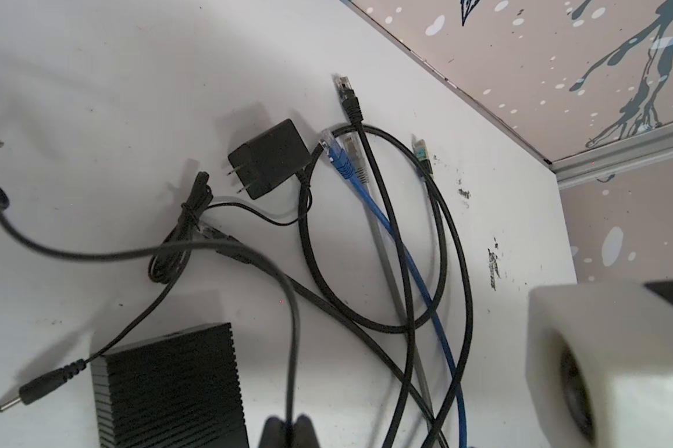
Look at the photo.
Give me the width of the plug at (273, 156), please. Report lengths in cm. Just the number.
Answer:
3.4
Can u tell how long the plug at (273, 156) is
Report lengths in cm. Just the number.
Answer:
5.4
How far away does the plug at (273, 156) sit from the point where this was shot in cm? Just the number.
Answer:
26.8
